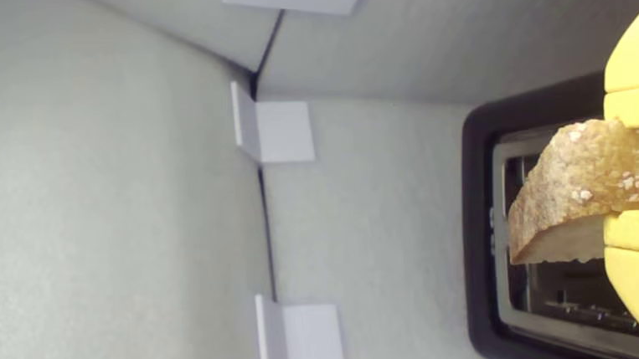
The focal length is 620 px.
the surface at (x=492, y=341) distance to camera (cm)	58.7
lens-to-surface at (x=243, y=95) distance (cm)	67.5
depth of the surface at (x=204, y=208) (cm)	54.8
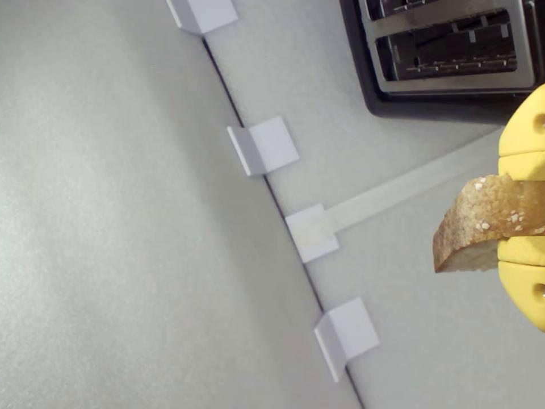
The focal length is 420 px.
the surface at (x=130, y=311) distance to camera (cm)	40.9
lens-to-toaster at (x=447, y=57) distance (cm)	55.3
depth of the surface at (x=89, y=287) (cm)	39.4
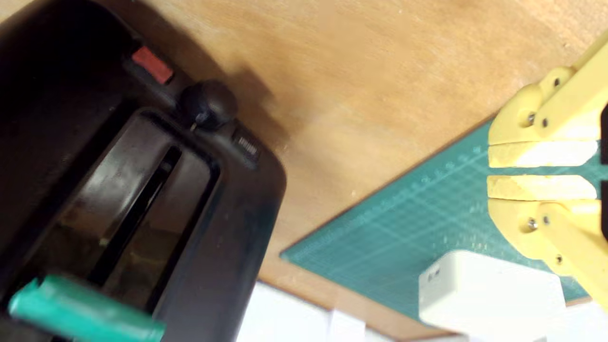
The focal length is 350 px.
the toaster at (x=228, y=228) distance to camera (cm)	26.7
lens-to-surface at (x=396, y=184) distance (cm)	37.1
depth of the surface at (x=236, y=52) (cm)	29.8
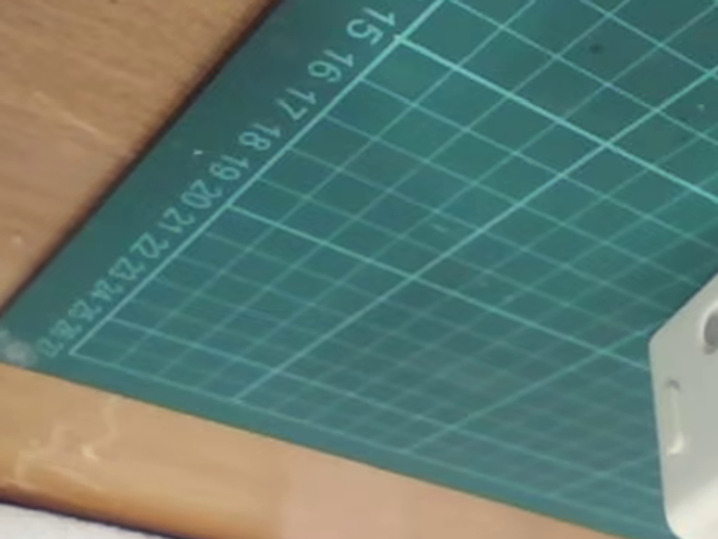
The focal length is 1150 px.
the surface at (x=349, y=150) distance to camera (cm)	28.1
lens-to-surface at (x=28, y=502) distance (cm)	49.1
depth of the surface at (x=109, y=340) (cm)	36.5
